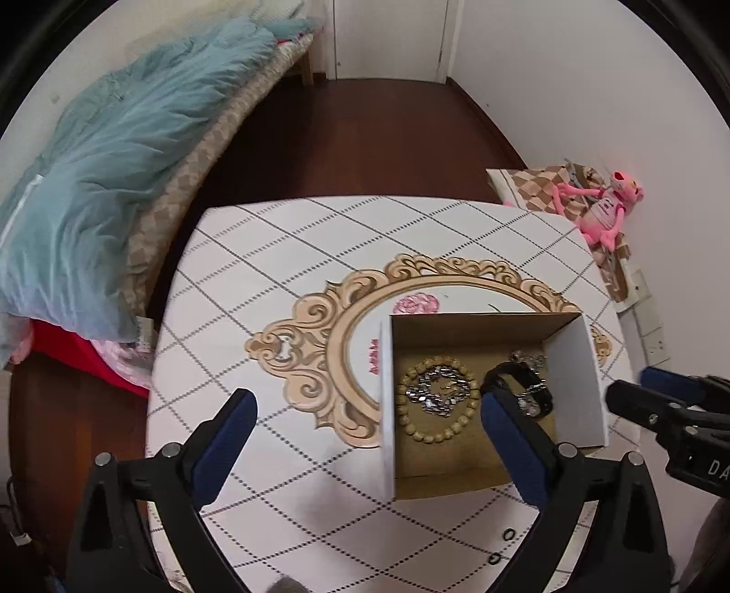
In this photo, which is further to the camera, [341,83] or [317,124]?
[341,83]

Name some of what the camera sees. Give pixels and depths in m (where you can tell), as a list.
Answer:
- white diamond-patterned table [283, 256]: 0.293 m
- silver chain [436, 392]

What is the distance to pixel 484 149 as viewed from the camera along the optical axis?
3.869 feet

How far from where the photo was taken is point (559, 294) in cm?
28.0

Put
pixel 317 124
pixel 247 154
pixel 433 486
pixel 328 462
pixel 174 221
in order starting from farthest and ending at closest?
pixel 317 124 → pixel 247 154 → pixel 174 221 → pixel 328 462 → pixel 433 486

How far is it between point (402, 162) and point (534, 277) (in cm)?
98.8

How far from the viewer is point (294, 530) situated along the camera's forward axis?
0.175 metres

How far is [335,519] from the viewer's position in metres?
0.182

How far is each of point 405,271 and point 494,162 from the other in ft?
4.041

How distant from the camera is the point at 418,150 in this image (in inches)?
44.24

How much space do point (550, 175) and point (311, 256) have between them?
0.826 m

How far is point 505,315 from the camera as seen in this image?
191 mm

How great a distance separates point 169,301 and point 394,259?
0.261 metres

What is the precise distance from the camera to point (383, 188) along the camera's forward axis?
0.991m

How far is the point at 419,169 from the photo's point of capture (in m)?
1.056

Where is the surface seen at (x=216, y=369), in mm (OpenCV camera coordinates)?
(-143, 57, 235)

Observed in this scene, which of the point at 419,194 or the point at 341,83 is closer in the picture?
the point at 419,194

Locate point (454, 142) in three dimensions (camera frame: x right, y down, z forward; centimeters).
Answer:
(44.2, -85.1, 118.7)
